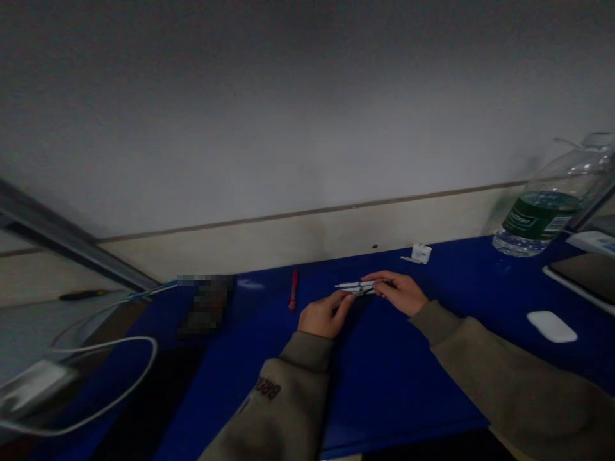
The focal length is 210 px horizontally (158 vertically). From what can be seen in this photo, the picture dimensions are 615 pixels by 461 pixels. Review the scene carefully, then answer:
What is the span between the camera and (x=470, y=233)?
483mm

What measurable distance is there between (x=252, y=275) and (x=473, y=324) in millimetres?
485

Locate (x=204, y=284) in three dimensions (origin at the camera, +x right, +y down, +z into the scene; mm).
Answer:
(-217, 158, 518)

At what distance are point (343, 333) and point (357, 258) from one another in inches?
9.51

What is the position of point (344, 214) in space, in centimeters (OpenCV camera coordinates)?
(8.2, -4.6, 45.1)

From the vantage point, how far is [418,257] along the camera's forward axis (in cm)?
45.0

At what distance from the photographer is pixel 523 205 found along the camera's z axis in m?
0.356

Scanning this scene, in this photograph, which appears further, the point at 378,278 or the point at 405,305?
the point at 378,278

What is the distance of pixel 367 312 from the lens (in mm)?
378

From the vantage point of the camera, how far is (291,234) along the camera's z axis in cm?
49.6

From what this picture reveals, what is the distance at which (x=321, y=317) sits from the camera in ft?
1.092

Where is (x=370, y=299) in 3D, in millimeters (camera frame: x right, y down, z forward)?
(126, 184, 397)

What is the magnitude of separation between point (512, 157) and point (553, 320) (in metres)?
0.413

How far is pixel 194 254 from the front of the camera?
574mm

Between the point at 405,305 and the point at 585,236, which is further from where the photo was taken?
the point at 585,236

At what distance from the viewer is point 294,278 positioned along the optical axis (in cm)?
51.2

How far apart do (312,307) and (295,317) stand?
0.329ft

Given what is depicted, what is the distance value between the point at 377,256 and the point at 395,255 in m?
0.049

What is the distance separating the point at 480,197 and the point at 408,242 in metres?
0.223

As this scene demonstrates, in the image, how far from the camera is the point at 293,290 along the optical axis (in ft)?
1.587
